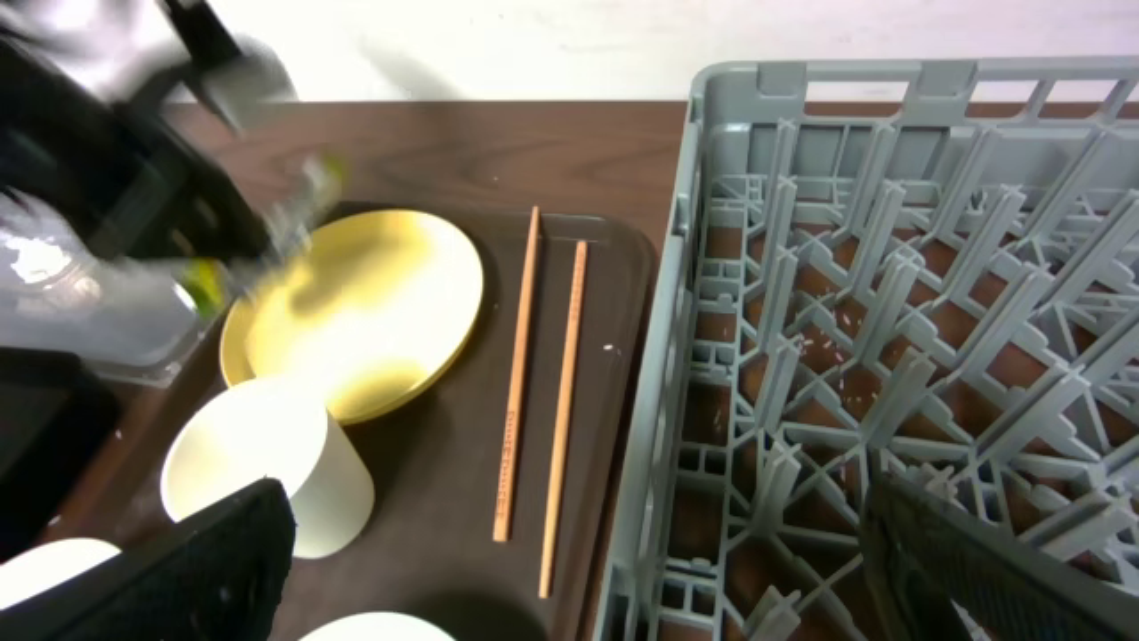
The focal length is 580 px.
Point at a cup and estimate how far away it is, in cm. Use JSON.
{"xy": [262, 433], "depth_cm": 28.4}
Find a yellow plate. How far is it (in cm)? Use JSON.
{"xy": [353, 326], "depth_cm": 40.9}
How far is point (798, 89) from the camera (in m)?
0.37
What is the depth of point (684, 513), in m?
0.29
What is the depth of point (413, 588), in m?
0.29
